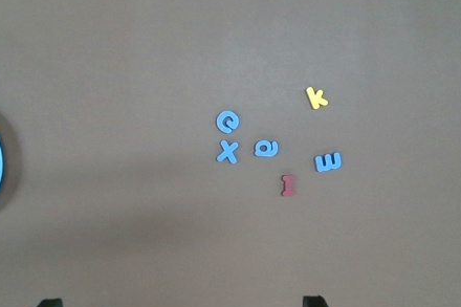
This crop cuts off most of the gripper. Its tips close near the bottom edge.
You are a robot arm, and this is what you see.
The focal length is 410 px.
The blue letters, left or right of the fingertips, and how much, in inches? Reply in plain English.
My estimate is 3.5 inches right.
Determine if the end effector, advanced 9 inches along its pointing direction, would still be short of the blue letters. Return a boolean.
True
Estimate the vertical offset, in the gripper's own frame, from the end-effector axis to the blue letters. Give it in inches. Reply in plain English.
Move 1.0 inches up.
